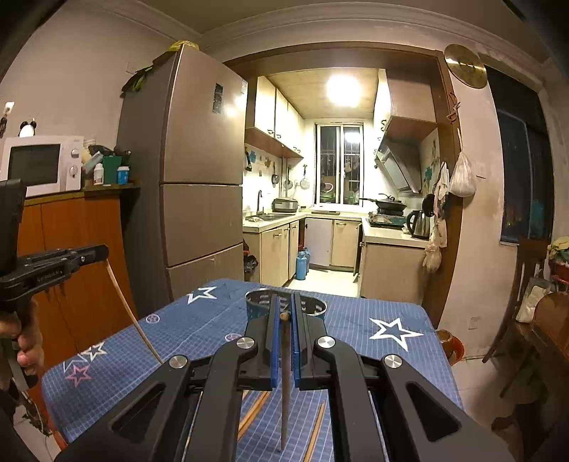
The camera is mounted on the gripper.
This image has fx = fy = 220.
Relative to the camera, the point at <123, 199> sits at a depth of 93.3 centimetres.
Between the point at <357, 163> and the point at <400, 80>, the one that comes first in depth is the point at <400, 80>.
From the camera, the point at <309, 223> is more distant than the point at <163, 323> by 252.3 centimetres.
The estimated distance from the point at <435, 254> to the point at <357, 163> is 246.7 centimetres.
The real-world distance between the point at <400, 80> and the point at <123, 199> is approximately 197.3 centimetres.
